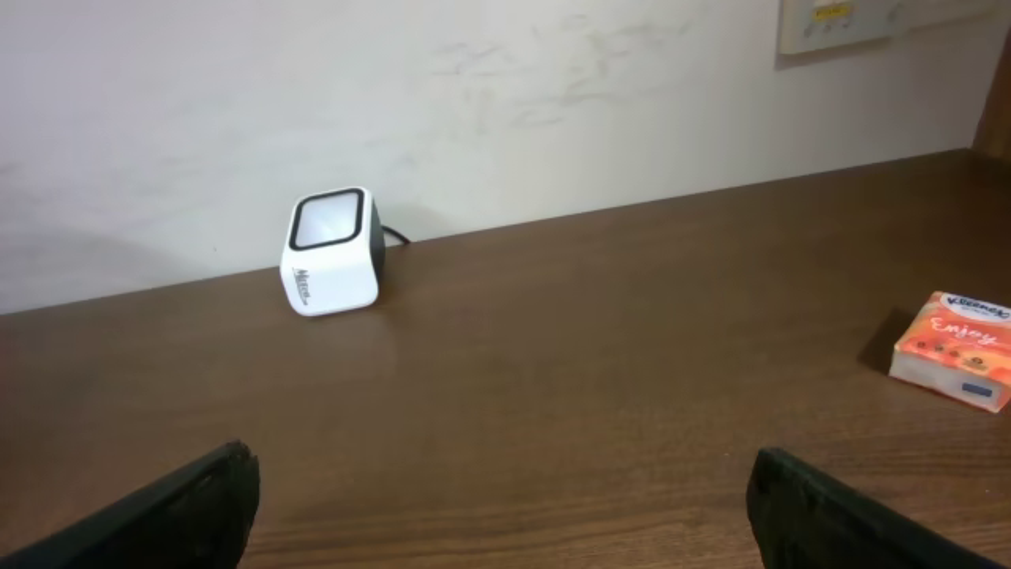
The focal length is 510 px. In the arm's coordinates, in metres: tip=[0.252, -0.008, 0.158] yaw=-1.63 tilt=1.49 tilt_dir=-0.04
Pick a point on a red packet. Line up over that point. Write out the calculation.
Red packet: pixel (953, 348)
Going straight down, the gripper lands: below the image
Gap right in the image ≈ 0.241 m
Gap up in the image ≈ 0.177 m
Image right, in the arm's axes = (cos(yaw), sin(yaw)) = (cos(-1.63), sin(-1.63)) = (-0.059, -0.998)
Image up, in the arm's axes = (-sin(yaw), cos(yaw)) = (0.998, -0.059)
Move = gap right * image right + gap up * image up = 0.241 * (-0.059, -0.998) + 0.177 * (0.998, -0.059) = (0.162, -0.251) m
New position = tip + move = (0.252, -0.008) + (0.162, -0.251) = (0.414, -0.259) m
Length of the move = sqrt(0.162^2 + (-0.251)^2) = 0.299 m
Already lined up (within 0.02 m)? 0.299 >= 0.02, so no
